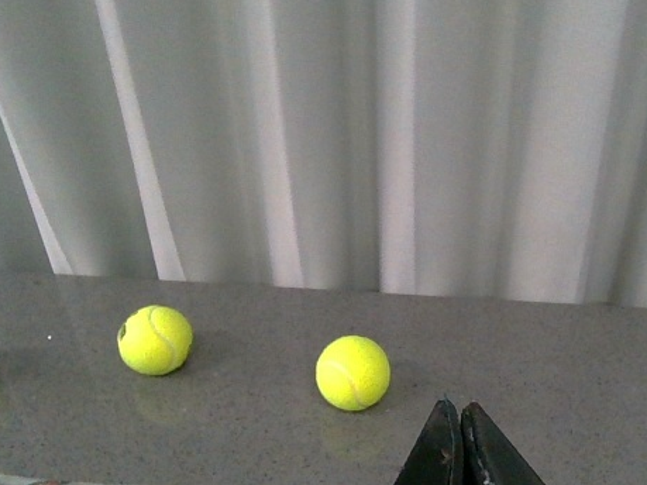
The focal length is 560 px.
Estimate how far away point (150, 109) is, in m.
0.62
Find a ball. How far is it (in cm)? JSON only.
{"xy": [353, 365], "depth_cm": 49.8}
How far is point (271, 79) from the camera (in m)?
0.59
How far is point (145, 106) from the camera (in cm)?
61.4
